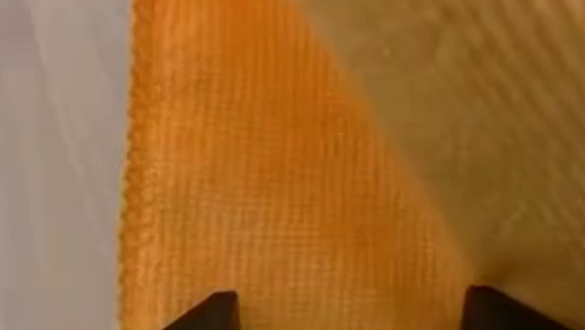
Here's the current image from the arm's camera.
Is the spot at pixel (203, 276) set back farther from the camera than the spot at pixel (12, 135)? no
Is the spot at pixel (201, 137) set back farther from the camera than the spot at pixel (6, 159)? no
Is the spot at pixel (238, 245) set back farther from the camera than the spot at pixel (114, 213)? no
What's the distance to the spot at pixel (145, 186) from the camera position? about 12.9 centimetres
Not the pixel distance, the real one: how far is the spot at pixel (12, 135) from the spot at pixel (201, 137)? about 6.8 centimetres
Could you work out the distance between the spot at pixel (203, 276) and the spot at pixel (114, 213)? about 3.7 centimetres
